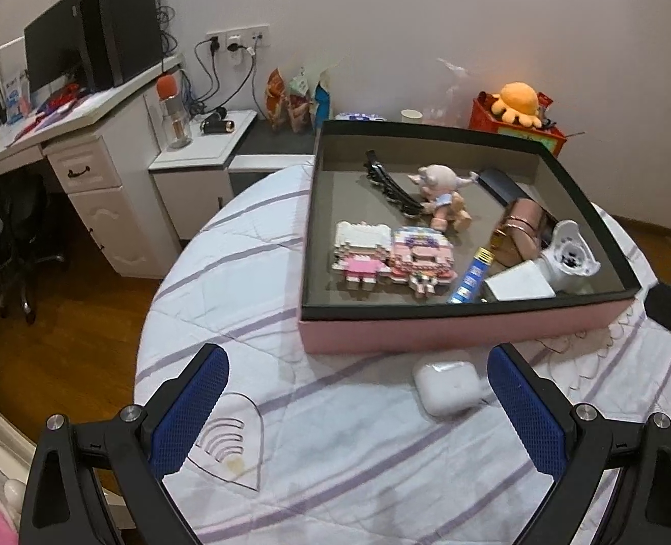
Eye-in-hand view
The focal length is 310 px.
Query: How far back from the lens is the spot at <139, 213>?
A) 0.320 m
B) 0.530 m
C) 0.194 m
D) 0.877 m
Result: D) 0.877 m
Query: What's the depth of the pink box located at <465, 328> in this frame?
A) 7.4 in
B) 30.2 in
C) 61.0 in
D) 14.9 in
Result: A) 7.4 in
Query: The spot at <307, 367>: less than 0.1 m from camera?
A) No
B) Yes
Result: A) No
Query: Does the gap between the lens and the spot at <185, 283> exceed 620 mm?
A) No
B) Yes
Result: A) No
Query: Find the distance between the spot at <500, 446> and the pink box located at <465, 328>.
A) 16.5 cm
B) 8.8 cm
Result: B) 8.8 cm
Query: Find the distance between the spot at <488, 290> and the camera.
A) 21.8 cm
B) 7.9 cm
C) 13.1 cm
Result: A) 21.8 cm
